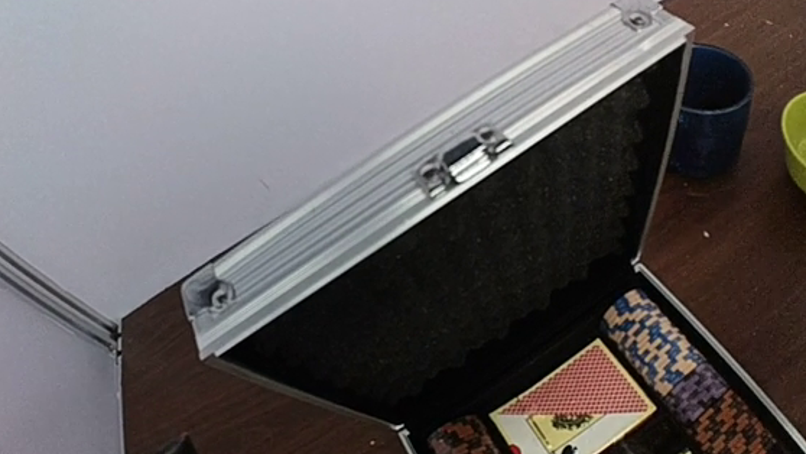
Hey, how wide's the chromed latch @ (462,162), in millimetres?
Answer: 10
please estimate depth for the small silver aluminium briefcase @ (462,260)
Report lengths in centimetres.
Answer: 20.8
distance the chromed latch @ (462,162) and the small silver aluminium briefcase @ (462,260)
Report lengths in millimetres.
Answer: 78
